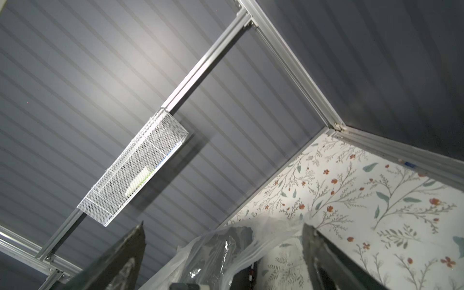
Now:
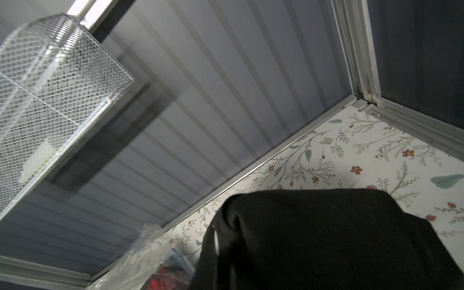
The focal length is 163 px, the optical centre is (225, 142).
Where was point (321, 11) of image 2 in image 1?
[288, 84]
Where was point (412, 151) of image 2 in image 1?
[354, 155]
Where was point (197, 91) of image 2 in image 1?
[221, 135]
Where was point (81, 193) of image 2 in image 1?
[146, 211]
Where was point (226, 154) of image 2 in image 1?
[243, 177]
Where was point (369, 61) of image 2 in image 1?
[327, 105]
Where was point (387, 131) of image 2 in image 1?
[342, 145]
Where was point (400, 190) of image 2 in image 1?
[348, 178]
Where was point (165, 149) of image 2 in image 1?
[202, 175]
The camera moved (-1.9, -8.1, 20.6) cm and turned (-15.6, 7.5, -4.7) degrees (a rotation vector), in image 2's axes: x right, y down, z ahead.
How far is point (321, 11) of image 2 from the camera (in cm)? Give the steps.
In image 1: (288, 84)
Lens distortion: small, but non-square pixels can throw off triangulation
Depth ~ 32.4 cm
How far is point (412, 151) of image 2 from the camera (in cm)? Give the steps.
In image 1: (354, 155)
Lens distortion: small
Corrected for the turn = (354, 155) rotated by (15.6, -7.5, 4.7) degrees = (324, 120)
Disparity in x = 324 - 412 = -88 px
Pixels from centre = 324 - 225 = 99 px
Depth = (focal length * move right - pixels from centre * move ahead) / disparity = (163 * (-1.9) - 99 * 20.6) / (-88) = (-309.7 - 2039.4) / (-88) = -2349.1 / (-88) = 26.7 cm
